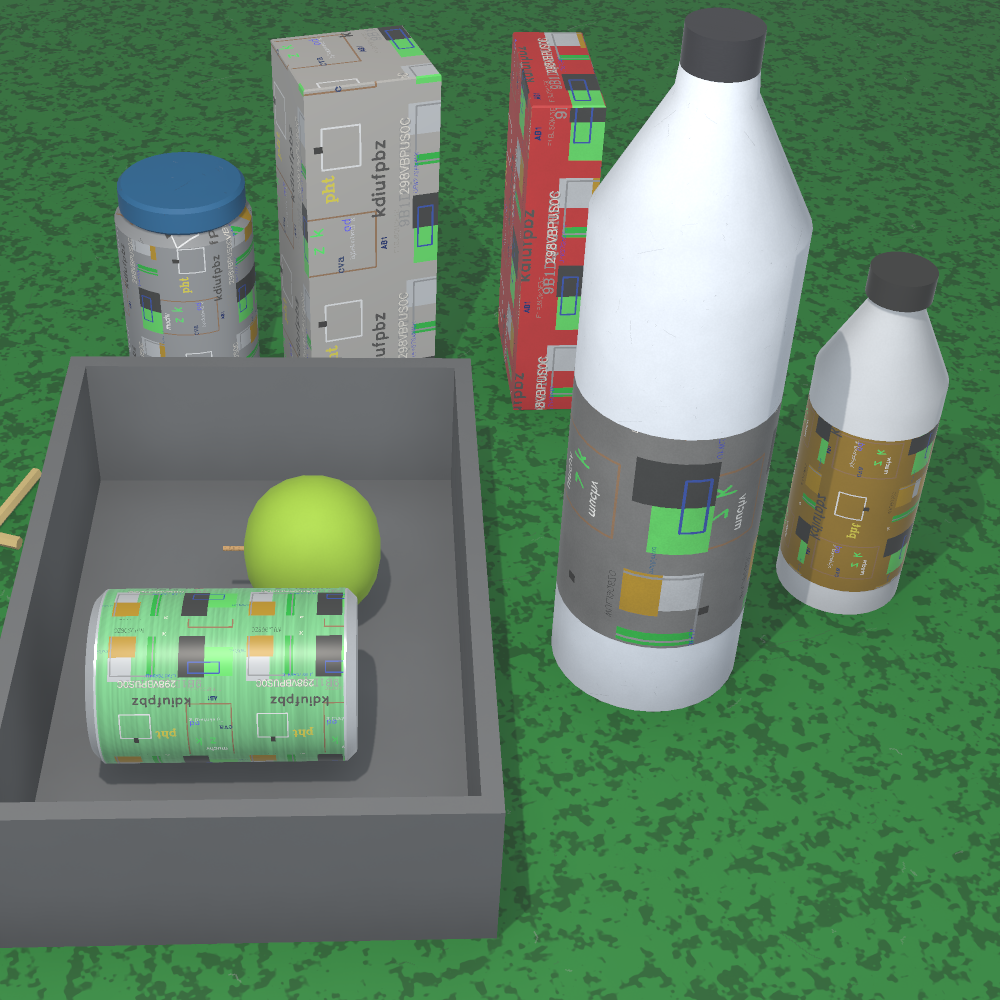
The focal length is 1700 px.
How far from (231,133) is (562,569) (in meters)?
0.569

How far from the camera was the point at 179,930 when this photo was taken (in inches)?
26.00

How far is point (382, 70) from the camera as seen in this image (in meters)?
0.833

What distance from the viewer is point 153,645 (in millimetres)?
691

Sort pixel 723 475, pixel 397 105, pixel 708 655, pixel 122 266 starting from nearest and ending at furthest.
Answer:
1. pixel 723 475
2. pixel 708 655
3. pixel 397 105
4. pixel 122 266

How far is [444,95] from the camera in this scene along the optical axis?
126.7 centimetres

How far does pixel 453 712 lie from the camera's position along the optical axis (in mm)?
766

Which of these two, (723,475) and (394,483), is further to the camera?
(394,483)

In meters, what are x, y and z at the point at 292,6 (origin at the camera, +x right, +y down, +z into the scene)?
(-0.169, -0.402, 1.383)

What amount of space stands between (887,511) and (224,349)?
0.359 m

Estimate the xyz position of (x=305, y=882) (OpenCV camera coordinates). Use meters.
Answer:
(-0.074, 0.146, 0.647)

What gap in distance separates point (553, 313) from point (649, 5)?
59.7 centimetres

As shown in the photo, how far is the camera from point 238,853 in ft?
2.079

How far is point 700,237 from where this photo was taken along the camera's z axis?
629mm

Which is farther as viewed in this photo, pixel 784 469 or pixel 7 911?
pixel 784 469

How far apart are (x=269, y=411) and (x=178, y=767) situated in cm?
20.8

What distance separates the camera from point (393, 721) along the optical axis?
76.1cm

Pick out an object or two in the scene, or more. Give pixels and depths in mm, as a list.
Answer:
- bottle (678, 381): 662 mm
- box (547, 212): 878 mm
